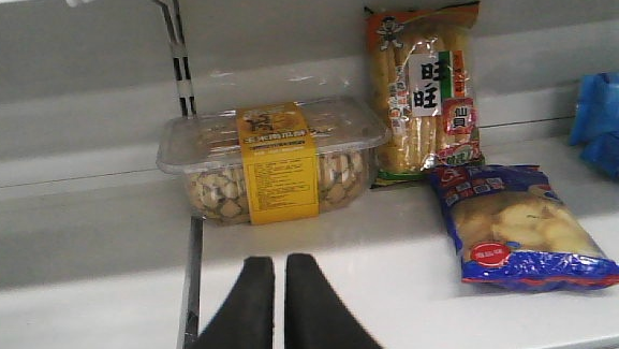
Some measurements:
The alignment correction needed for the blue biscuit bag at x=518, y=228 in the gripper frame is 8 in right and 6 in down.
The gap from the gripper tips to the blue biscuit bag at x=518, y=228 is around 15 in.
